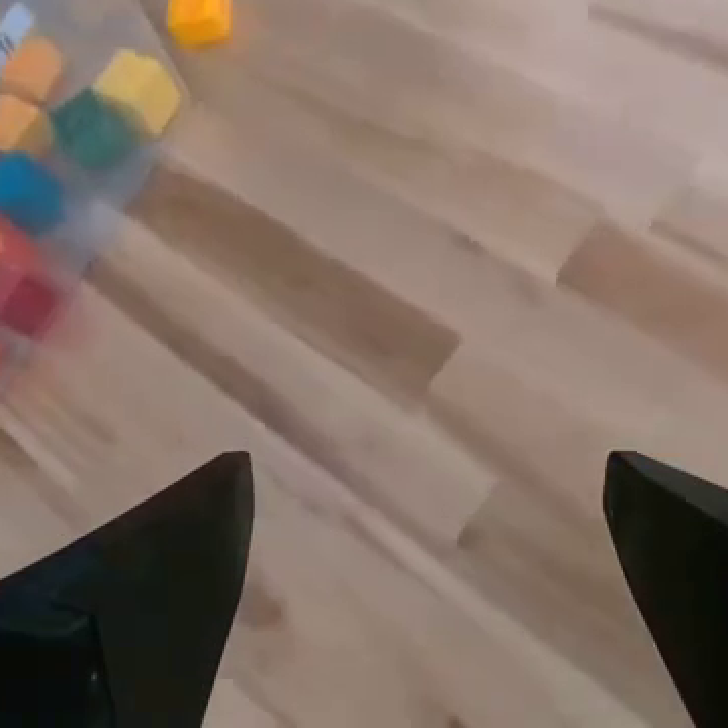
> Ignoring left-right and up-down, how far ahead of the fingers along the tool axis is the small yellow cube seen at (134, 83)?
Roughly 28.2 cm.
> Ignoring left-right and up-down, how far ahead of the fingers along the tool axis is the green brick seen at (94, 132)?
Roughly 26.3 cm.
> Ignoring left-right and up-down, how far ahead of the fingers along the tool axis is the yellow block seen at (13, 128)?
Roughly 22.9 cm.
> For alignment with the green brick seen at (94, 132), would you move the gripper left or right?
Left.
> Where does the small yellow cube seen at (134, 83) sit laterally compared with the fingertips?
13.9 cm left.
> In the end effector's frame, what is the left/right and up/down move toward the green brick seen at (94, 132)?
15.6 cm left, then 4.9 cm up.
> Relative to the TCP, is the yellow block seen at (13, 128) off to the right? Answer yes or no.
No.
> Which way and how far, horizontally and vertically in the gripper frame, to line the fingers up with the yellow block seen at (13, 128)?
18.0 cm left, then 5.2 cm up.
